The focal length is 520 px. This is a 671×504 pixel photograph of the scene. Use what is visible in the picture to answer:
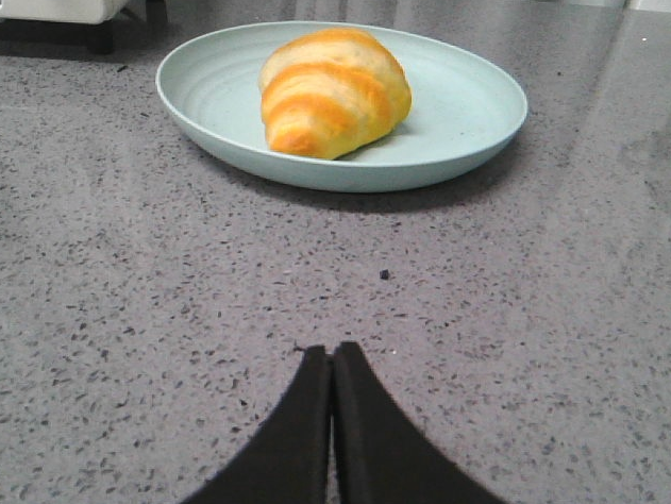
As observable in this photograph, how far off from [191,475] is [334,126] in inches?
6.50

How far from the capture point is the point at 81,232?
8.22 inches

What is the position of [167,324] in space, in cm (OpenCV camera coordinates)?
(-5.6, 2.4, 17.5)

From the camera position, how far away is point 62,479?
0.439 ft

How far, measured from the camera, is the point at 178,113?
24.2 centimetres

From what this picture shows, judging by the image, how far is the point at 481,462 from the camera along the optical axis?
0.15 metres

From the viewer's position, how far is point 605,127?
0.33 metres

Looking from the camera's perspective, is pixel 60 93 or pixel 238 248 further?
pixel 60 93

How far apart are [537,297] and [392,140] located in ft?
0.41

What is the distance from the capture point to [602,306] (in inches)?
7.83

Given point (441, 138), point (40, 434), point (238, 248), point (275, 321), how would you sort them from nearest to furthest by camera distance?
point (40, 434)
point (275, 321)
point (238, 248)
point (441, 138)

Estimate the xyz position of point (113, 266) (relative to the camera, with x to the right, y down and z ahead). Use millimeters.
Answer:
(-83, 5, 195)

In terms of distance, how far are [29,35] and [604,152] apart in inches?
14.87

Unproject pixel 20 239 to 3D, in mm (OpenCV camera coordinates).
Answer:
(-121, -5, 203)

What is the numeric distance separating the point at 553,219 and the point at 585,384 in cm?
9.5

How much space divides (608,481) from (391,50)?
0.973 ft

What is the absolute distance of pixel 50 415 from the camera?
5.79 inches

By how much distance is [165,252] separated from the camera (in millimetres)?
204

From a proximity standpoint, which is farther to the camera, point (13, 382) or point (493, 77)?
point (493, 77)

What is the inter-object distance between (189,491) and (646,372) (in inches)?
5.81

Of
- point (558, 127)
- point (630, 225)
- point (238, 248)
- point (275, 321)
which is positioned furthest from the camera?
point (558, 127)

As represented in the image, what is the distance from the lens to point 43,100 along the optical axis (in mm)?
297

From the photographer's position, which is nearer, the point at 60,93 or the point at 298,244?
the point at 298,244
